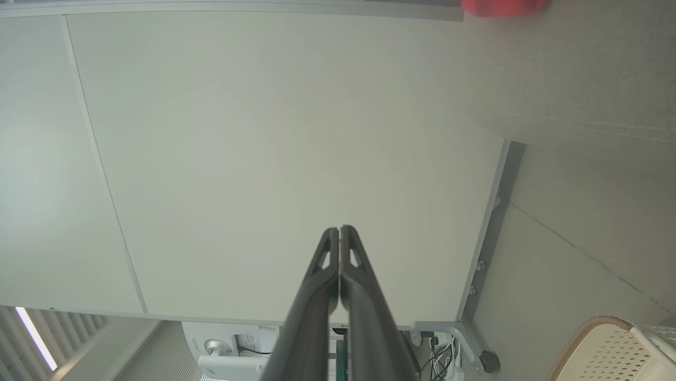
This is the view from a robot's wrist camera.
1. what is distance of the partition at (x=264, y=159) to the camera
~0.712 metres.
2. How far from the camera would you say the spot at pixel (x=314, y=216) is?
~0.764 metres.
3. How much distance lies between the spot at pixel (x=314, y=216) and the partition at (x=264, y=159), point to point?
~0.215 metres.
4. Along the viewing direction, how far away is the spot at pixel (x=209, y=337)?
~1.126 metres.
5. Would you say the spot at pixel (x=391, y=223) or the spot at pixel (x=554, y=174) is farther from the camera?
The spot at pixel (x=391, y=223).
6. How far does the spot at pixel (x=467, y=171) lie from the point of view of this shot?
~0.715 metres.
